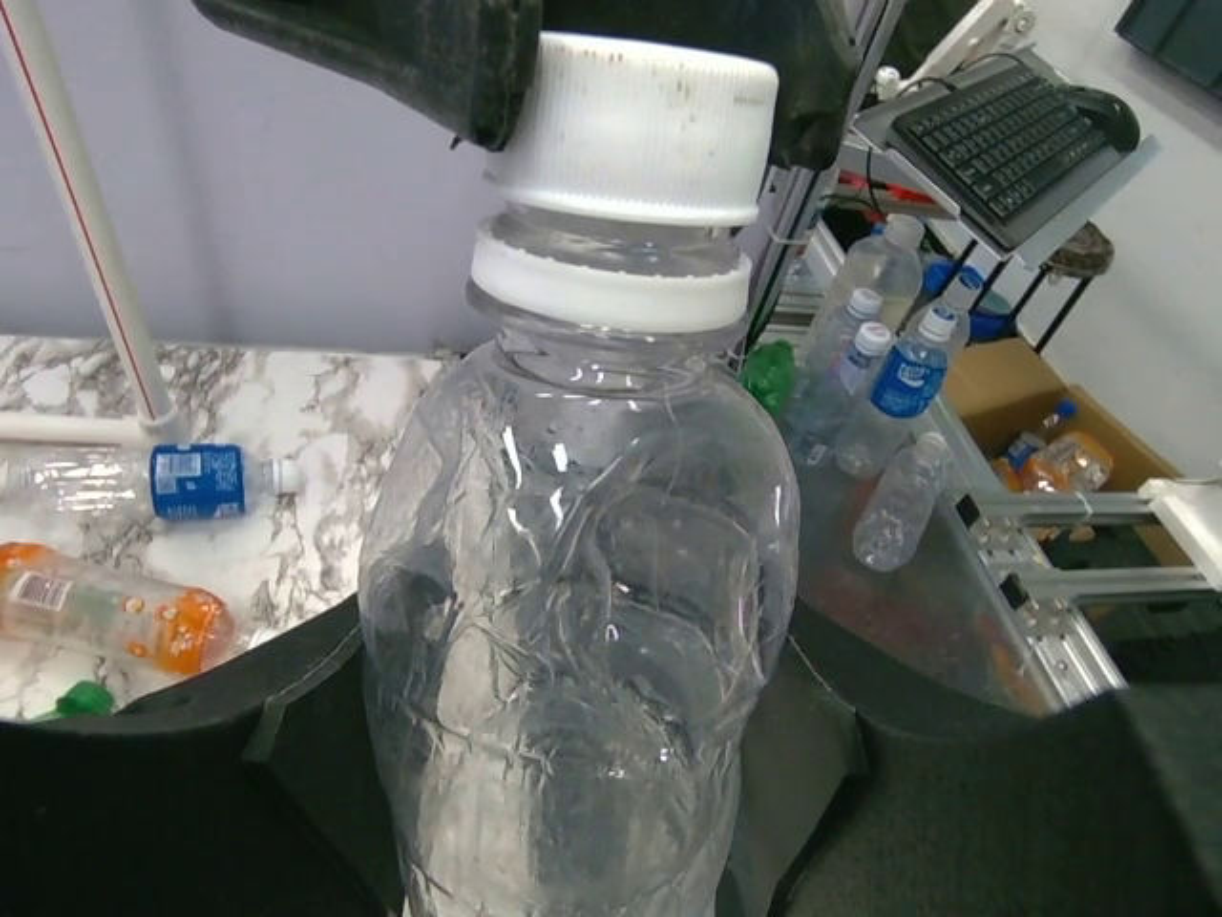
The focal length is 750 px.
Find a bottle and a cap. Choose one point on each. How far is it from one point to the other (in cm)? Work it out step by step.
Bottle: pixel (579, 553), depth ≈ 8.0 cm
Cap: pixel (638, 132), depth ≈ 7.1 cm
Gap across the image ≈ 4.1 cm
Depth gap = 8.0 - 7.1 = 0.9 cm
Distance = sqrt(gap across the image^2 + depth gap^2) = sqrt(4.1^2 + 0.9^2) = 4.2 cm
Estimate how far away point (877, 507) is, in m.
0.797
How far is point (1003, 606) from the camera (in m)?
0.785
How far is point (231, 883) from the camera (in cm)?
6.7
